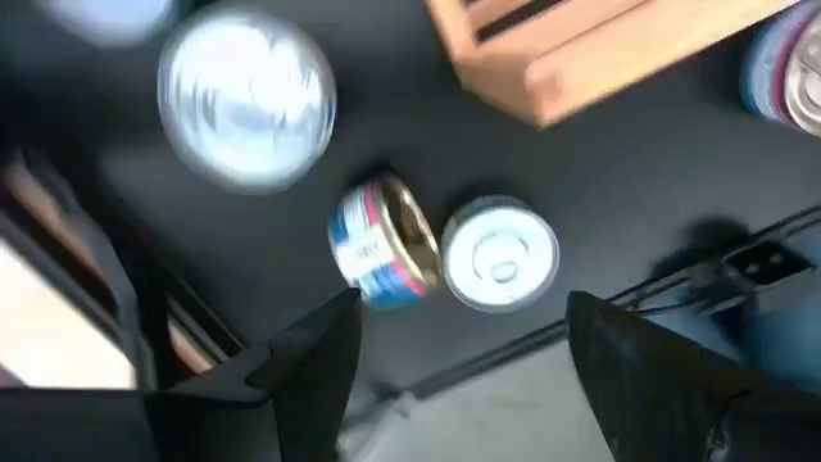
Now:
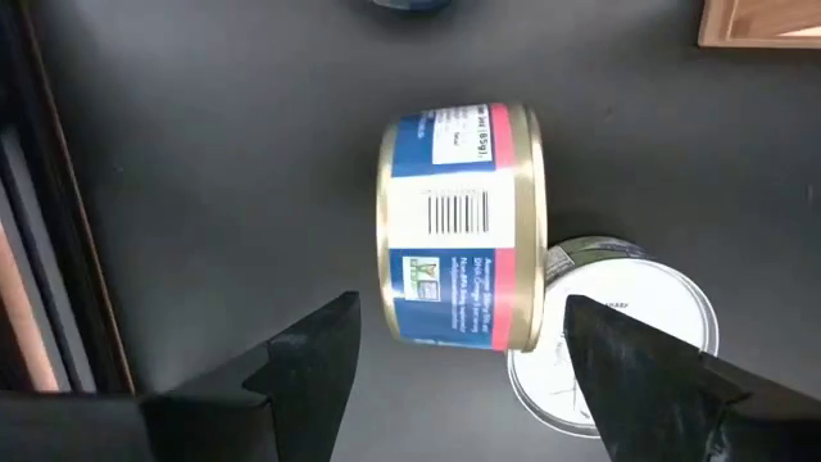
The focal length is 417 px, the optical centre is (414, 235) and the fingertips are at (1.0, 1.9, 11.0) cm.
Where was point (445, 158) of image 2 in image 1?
[352, 229]
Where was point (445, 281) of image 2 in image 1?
[379, 281]
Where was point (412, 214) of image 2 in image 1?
[351, 259]
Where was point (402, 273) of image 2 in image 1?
[360, 283]
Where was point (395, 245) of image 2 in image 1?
[351, 275]
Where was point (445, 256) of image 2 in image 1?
[372, 271]
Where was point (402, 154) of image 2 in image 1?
[335, 232]
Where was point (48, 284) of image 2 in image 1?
[196, 334]
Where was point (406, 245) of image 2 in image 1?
[355, 274]
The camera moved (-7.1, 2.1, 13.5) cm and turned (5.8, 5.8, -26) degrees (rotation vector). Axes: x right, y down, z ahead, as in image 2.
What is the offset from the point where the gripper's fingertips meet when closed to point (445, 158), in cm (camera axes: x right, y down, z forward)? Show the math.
Same point in image 1: (352, 229)
Lens distortion: small
Corrected for the turn = (352, 229) rotated by (-5.8, -5.8, 26) degrees = (309, 233)
Shift in x = 309 − 445 = -136 px
Pixels from centre = 309 − 414 = -105 px
Depth = (focal length × move right − pixels from centre × move ahead) / shift = (417 × (-7.1) − (-105) × 13.5) / (-136) = (-2960.7 − (-1417.5)) / (-136) = -1543.2 / (-136) = 11.3 cm
Right of the camera = (x − centre x) × depth / focal length = (445 − 414) × 11.3 / 417 = 0.8 cm
Down from the camera = (y − centre y) × depth / focal length = (158 − 235) × 11.3 / 417 = -2.1 cm
Offset = (right, down, depth) − fingertips = (0.8, -2.1, 11.3) − (1.0, 1.9, 11.0) = (-0.2, -4.0, 0.3) cm
Between the fingers? no
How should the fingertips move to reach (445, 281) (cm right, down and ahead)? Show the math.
Same point in image 1: (379, 281)
Lens distortion: small
Corrected for the turn = (379, 281) rotated by (-5.8, -5.8, 26) degrees = (310, 294)
Shift in x = 310 − 445 = -135 px
Pixels from centre = 310 − 414 = -104 px
Depth = (focal length × move right − pixels from centre × move ahead) / shift = (417 × (-7.1) − (-104) × 13.5) / (-135) = (-2960.7 − (-1404)) / (-135) = -1556.7 / (-135) = 11.5 cm
Right of the camera = (x − centre x) × depth / focal length = (445 − 414) × 11.5 / 417 = 0.9 cm
Down from the camera = (y − centre y) × depth / focal length = (281 − 235) × 11.5 / 417 = 1.3 cm
Offset = (right, down, depth) − fingertips = (0.9, 1.3, 11.5) − (1.0, 1.9, 11.0) = (-0.1, -0.6, 0.5) cm
Between the fingers? maybe
